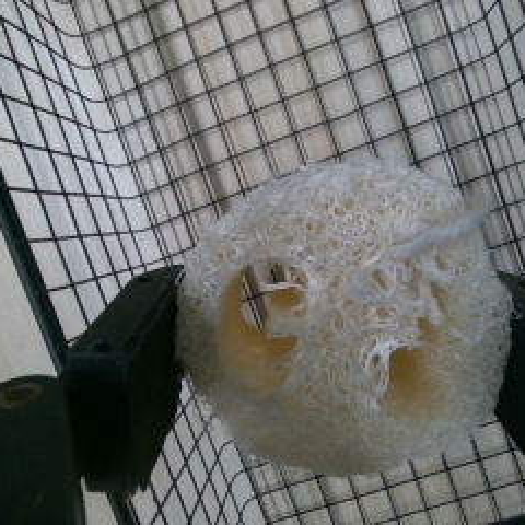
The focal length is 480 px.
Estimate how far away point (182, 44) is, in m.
0.180
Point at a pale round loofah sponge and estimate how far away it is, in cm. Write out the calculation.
Position in the image: (348, 388)
Edge pixels: (180, 318), (508, 318)
Size in pixels = 508 − 180 = 328 px
True size ≈ 5.4 cm
Depth = focal length × true size / size in pixels = 480 × 5.4 / 328 = 7.9 cm
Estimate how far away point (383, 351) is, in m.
0.071
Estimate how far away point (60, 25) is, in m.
0.184
